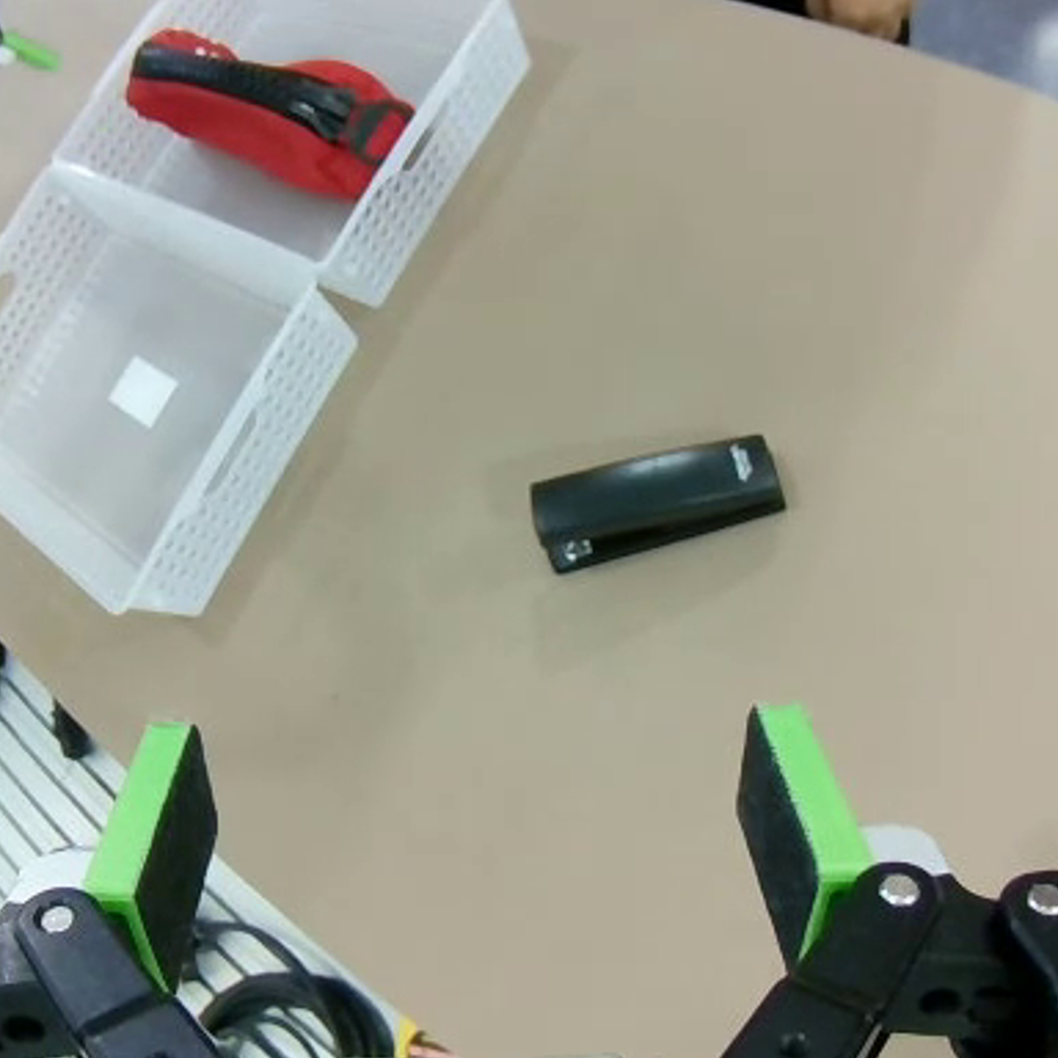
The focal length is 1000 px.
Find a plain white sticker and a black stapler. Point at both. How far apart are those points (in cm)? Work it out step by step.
Plain white sticker: at (144, 387), depth ≈ 65.1 cm
Black stapler: at (599, 516), depth ≈ 45.6 cm
Difference across the image ≈ 28.6 cm
Depth difference = 65.1 - 45.6 = 19.5 cm
Distance = sqrt(difference across the image^2 + depth difference^2) = sqrt(28.6^2 + 19.5^2) = 34.6 cm
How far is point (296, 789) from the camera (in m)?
0.517
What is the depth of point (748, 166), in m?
0.529
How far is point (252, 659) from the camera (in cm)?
55.3
